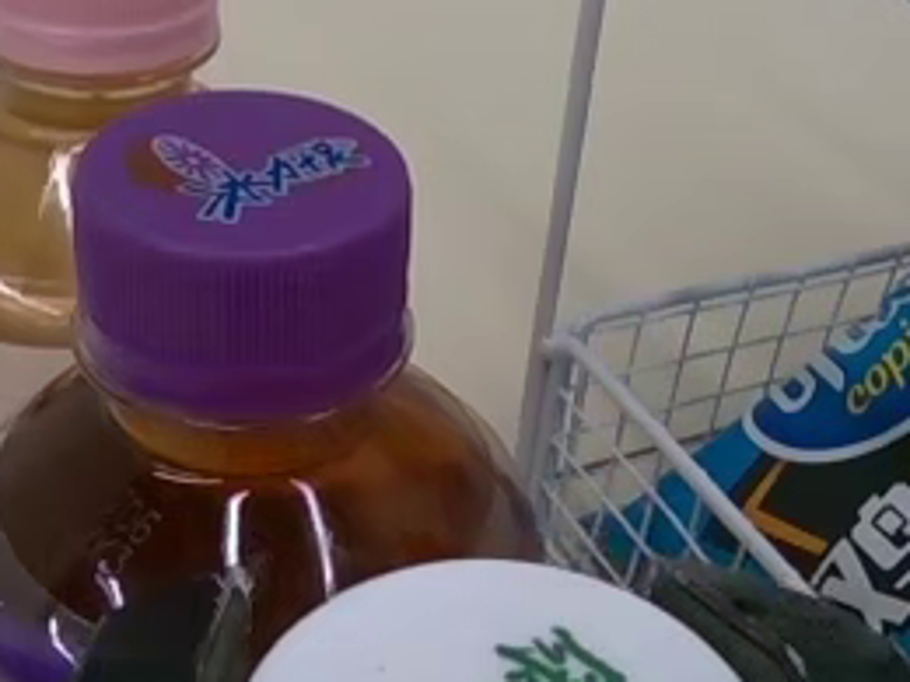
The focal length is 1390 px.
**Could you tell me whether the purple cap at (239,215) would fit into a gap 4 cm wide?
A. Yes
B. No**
A. Yes

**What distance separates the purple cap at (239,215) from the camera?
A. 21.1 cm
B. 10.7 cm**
B. 10.7 cm

